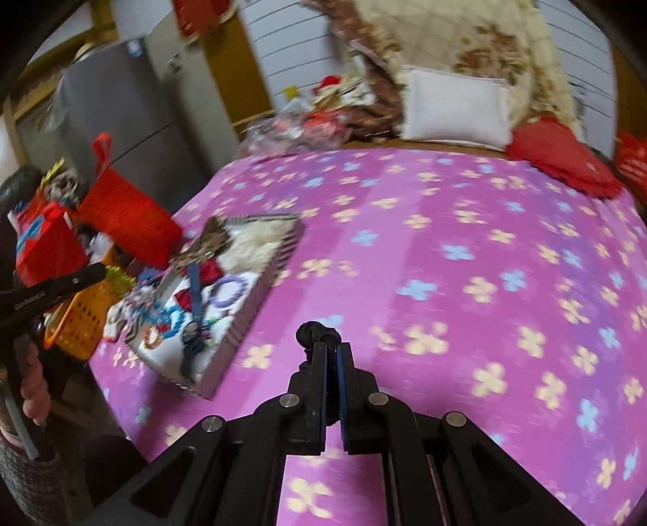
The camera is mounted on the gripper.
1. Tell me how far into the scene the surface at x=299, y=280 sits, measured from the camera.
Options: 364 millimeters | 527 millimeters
364 millimeters
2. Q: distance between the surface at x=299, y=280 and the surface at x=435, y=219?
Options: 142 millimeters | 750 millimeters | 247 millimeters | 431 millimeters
247 millimeters
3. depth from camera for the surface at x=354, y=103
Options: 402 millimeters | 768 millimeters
768 millimeters
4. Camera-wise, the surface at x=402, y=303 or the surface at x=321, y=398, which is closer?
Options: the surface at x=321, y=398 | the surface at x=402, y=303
the surface at x=321, y=398
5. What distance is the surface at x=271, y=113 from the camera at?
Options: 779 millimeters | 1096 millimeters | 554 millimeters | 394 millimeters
1096 millimeters
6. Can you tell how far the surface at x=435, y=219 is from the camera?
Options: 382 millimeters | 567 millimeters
382 millimeters
